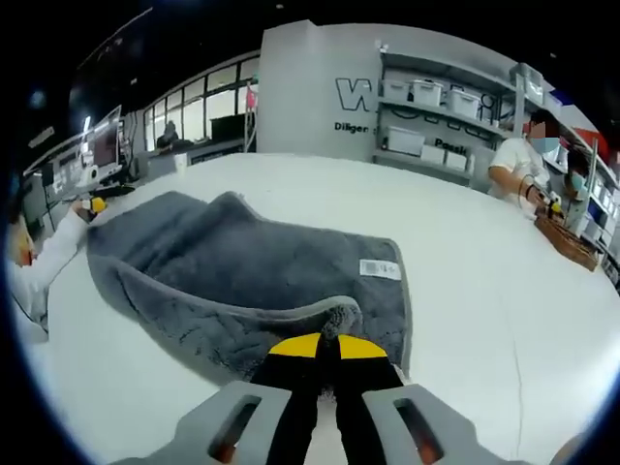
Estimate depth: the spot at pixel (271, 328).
~0.134 metres.

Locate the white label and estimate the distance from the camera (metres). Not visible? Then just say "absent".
(380, 269), 0.246 metres

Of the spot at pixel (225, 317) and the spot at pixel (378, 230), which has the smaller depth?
The spot at pixel (225, 317).

